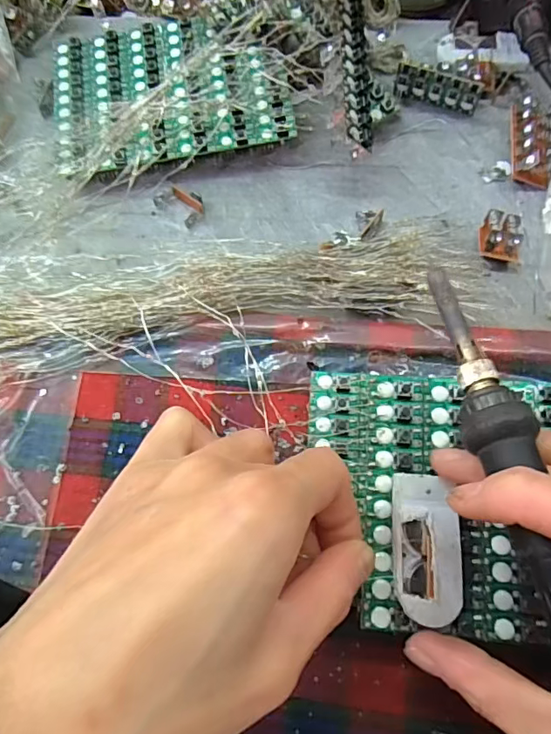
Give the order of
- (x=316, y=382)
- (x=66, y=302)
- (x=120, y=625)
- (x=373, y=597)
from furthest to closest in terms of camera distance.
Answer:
(x=66, y=302) → (x=316, y=382) → (x=373, y=597) → (x=120, y=625)

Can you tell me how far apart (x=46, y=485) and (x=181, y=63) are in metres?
0.238

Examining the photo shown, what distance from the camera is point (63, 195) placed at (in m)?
0.276

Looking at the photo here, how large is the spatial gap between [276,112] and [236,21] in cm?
6.9

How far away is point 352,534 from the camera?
17.5 centimetres

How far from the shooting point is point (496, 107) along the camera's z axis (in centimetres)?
28.9

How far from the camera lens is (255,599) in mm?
120

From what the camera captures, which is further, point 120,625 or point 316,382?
point 316,382

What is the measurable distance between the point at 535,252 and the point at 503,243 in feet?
0.072

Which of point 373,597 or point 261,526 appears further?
point 373,597

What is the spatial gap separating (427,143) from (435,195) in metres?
0.034

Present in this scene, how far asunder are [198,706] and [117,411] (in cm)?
15.4

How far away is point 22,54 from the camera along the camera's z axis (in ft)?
1.034

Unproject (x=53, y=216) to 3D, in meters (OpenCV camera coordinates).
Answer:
(-0.120, -0.081, 0.276)

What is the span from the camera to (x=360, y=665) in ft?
0.679

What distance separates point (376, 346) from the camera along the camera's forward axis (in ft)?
0.804

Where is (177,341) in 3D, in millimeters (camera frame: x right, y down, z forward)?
(-48, -13, 251)

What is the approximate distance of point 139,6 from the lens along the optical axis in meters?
0.325

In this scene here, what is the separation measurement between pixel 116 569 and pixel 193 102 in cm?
24.9

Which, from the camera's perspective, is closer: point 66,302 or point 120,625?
point 120,625

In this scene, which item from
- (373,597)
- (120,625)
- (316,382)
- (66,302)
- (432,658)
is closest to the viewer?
(120,625)

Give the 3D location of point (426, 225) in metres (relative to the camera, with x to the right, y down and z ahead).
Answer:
(0.076, -0.071, 0.258)

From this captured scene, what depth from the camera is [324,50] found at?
0.262 metres
